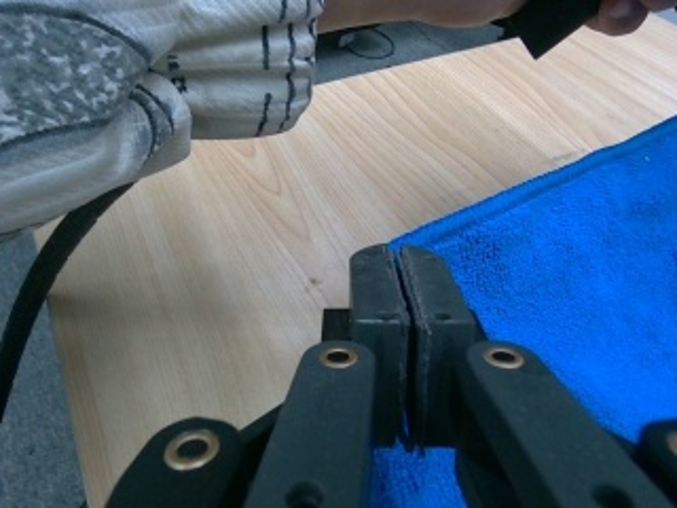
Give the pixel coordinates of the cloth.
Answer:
(635, 295)

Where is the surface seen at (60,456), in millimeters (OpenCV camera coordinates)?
(-454, 331, 761)

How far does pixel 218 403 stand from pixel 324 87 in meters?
0.25

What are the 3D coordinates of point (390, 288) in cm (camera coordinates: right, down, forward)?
(1.0, 0.7, 8.8)

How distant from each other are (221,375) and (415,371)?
0.458 ft

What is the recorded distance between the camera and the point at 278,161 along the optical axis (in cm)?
29.4

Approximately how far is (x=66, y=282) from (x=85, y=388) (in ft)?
0.20

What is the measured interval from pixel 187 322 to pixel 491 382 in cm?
17.9

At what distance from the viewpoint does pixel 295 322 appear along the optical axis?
219 mm

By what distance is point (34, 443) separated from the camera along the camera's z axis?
770 mm

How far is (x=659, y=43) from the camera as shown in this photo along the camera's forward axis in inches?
17.07

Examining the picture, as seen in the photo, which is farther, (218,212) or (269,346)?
(218,212)

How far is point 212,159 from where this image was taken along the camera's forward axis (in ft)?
0.96

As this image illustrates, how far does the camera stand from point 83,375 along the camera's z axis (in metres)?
0.20

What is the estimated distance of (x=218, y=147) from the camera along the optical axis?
0.989 feet

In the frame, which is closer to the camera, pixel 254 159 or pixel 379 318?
pixel 379 318

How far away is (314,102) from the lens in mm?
339
